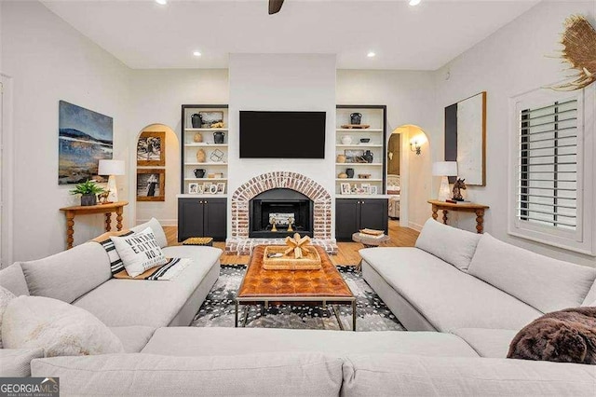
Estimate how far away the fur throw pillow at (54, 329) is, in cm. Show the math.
Edges: (2, 319), (122, 345)
Actual span ≈ 40.3 cm
Span in the image = √((122 − 2)² + (345 − 319)²) = 123 px
Focal length ≈ 310 px
Depth = focal length × actual span / span in the image = 310 × 40.3 / 123 = 101.6 cm
